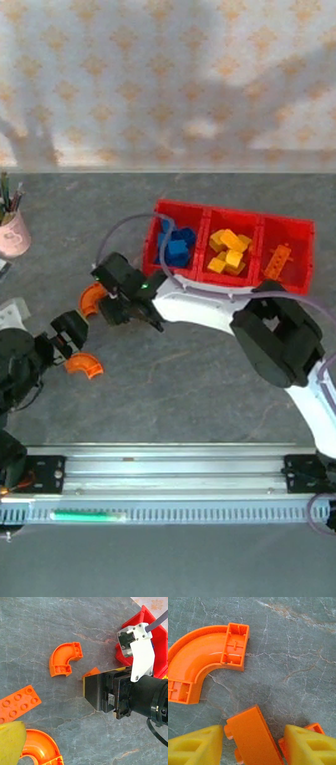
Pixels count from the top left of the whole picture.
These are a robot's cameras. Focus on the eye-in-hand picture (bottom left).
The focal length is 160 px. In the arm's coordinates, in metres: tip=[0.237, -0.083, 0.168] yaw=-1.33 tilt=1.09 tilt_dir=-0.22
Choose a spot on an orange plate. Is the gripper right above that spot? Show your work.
Orange plate: at (12, 704)
Where the gripper would land: (24, 739)
Gap right in the picture ~ -0.025 m
Gap up in the picture ~ 0.041 m
Picture right, in the arm's axes = (cos(yaw), sin(yaw)) = (cos(-1.33), sin(-1.33)) = (0.238, -0.971)
Picture up, in the arm's axes = (-sin(yaw), cos(yaw)) = (0.971, 0.238)
Move = gap right * picture right + gap up * picture up = -0.025 * (0.238, -0.971) + 0.041 * (0.971, 0.238) = (0.034, 0.034) m
Goal = tip + move = (0.237, -0.083) + (0.034, 0.034) = (0.271, -0.049) m
Length of the move = sqrt(0.034**2 + 0.034**2) = 0.048 m
Lined up (within 0.02 m)? 0.048 >= 0.02, so no
